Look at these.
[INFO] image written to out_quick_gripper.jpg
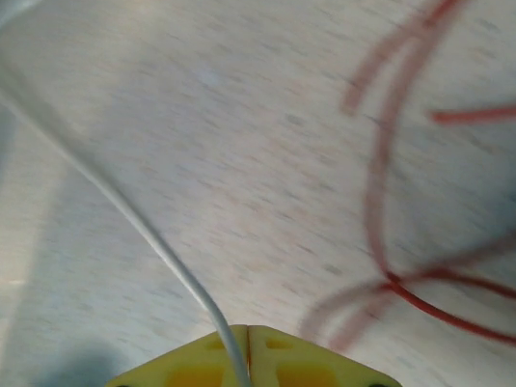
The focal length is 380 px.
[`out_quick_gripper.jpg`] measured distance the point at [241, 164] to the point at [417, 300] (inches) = 4.2
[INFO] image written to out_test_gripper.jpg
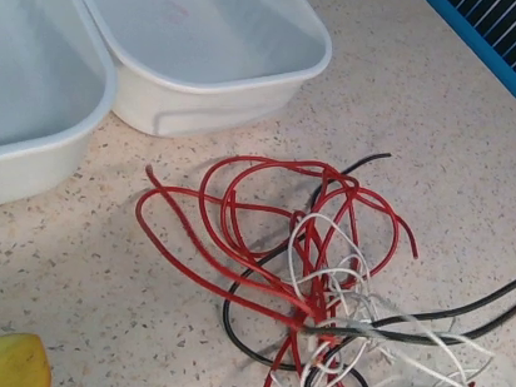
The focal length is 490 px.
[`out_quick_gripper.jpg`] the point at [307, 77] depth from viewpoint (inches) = 7.4
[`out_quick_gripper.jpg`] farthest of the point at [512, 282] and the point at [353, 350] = point at [353, 350]
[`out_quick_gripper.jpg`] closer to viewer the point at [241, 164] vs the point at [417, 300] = point at [417, 300]
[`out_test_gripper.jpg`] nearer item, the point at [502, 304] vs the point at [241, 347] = point at [241, 347]
